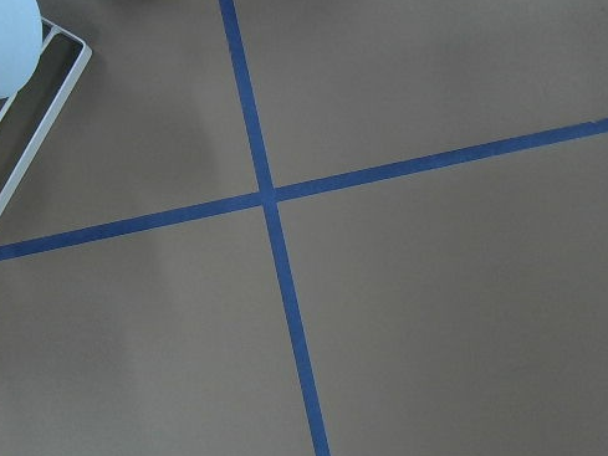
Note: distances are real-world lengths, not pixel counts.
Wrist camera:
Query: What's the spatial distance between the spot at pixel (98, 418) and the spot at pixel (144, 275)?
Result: 4.1 inches
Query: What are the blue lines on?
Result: The blue lines are on a plain grey surface.
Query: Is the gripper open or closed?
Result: Can't tell from this view.
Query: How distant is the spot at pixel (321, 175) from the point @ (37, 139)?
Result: 7.7 inches
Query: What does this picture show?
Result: It shows a grey surface crossed by two blue lines, with a pale rounded object and part of a light-edged frame at the upper left.
